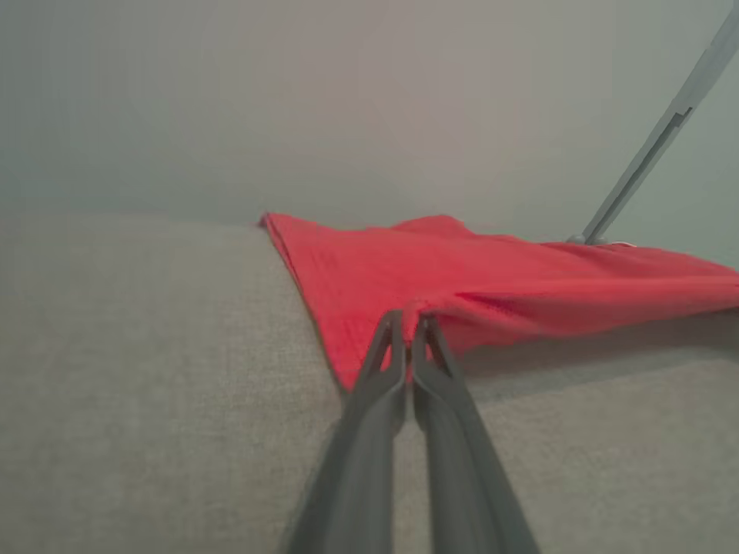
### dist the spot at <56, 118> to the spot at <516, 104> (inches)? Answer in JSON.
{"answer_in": 18.9}

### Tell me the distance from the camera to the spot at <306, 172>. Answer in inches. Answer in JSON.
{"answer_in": 17.8}

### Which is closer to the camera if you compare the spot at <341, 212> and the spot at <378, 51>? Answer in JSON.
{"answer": "spot at <378, 51>"}

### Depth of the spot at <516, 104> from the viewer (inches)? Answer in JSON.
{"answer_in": 18.0}

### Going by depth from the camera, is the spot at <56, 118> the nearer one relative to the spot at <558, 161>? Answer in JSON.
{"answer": true}

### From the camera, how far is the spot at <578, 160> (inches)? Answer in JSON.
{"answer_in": 21.8}

